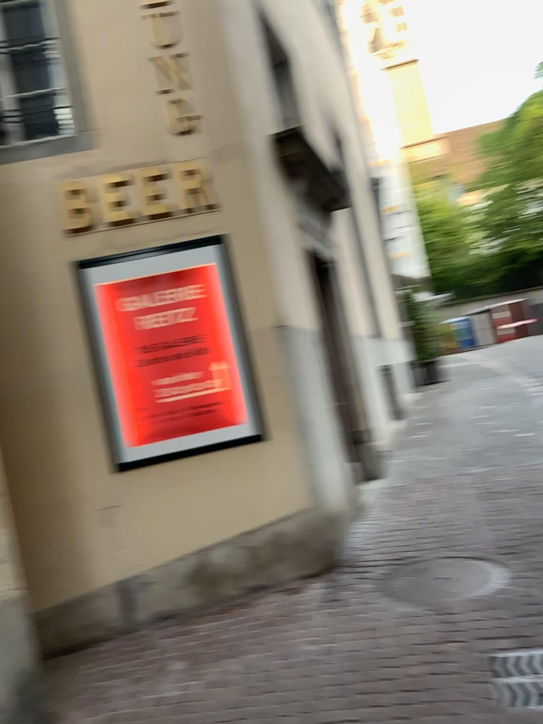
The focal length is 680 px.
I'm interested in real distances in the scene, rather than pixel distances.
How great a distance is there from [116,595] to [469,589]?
2238 mm

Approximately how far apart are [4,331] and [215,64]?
237cm

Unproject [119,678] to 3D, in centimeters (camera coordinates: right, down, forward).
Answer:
(-82, 170, 368)

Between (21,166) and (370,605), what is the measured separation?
11.8 feet

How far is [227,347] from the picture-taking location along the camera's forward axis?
4.69 m

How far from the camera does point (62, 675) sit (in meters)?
3.96

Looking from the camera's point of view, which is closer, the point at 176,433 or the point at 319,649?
the point at 319,649

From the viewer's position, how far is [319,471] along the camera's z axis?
4772mm

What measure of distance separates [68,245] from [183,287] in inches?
32.2

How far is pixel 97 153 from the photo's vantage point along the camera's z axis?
4.66m

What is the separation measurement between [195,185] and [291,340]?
4.14ft

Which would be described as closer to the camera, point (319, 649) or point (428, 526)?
point (319, 649)

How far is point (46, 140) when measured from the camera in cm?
464

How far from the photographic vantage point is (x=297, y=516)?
4671 mm

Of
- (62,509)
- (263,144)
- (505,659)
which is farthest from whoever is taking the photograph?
(263,144)

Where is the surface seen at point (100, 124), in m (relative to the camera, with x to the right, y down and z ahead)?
(-1.18, -1.63, 4.67)

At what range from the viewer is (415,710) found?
110 inches

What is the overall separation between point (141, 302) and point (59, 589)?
198cm

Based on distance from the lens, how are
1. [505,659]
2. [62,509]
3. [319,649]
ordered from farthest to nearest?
[62,509], [319,649], [505,659]

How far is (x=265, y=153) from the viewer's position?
4.84 m

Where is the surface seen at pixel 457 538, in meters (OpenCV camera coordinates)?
(1.26, 1.20, 4.69)

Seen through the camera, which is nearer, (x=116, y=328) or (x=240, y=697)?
(x=240, y=697)

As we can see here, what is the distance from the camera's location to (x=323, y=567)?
4693 mm
